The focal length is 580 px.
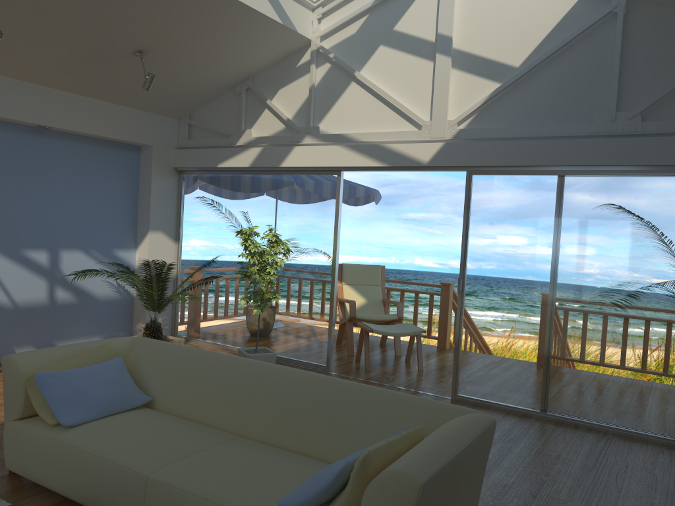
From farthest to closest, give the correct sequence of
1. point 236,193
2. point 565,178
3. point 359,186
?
1. point 359,186
2. point 236,193
3. point 565,178

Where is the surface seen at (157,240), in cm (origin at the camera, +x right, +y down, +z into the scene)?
(-203, -14, 660)

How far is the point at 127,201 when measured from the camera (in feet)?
21.2

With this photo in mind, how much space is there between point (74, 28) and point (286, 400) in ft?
11.7

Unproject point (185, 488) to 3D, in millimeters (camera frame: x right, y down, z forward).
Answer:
(-617, 956, 2372)

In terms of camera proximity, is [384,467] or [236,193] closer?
[384,467]

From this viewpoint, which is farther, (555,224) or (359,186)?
(359,186)

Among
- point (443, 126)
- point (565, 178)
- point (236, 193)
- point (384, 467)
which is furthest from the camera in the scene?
point (236, 193)

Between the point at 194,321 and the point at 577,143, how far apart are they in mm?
4461

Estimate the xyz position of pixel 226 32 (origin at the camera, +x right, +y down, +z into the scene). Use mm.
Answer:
(-998, -1980, 5250)

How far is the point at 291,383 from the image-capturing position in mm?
2998

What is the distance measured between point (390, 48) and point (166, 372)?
11.7ft

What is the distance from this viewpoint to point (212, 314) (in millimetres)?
6570

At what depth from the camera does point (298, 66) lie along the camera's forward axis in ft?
19.4

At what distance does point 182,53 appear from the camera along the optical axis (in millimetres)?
5387

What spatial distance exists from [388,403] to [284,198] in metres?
3.63

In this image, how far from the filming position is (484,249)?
16.1 feet

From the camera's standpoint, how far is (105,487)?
259cm

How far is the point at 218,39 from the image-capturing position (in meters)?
5.33

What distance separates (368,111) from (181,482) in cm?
394

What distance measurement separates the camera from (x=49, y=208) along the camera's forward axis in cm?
568

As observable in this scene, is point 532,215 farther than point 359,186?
No

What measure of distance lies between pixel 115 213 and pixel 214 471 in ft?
14.7
